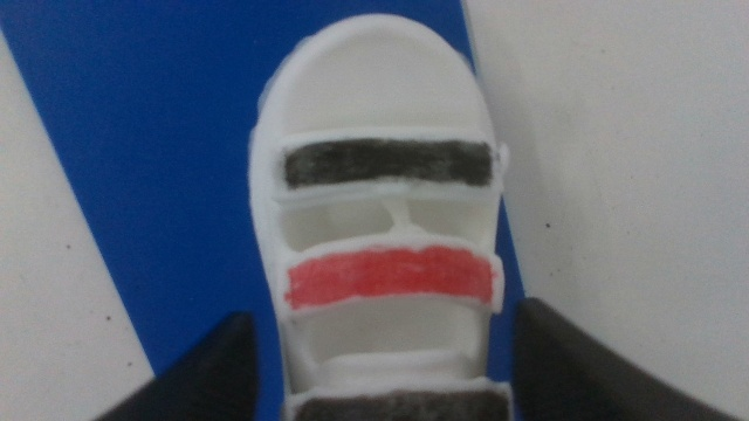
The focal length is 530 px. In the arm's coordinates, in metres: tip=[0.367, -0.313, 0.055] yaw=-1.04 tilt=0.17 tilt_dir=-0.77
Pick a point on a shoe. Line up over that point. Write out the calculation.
Shoe: at (380, 234)
Going straight down, the gripper lands at: (391, 348)
Error right in the picture ≈ -0.002 m
Error up in the picture ≈ 0.029 m
Picture right, in the arm's axes = (cos(yaw), sin(yaw)) = (cos(-1.04), sin(-1.04)) = (0.506, -0.862)
Picture up, in the arm's axes = (-sin(yaw), cos(yaw)) = (0.862, 0.506)
Move = error right × picture right + error up × picture up = -0.002 × (0.506, -0.862) + 0.029 × (0.862, 0.506) = (0.024, 0.016) m
Goal = tip + move = (0.367, -0.313) + (0.024, 0.016) = (0.391, -0.297) m
Length of the move = √(0.024² + 0.016²) = 0.029 m
Lined up before moving (within 0.02 m)? 0.029 ≥ 0.02, so no
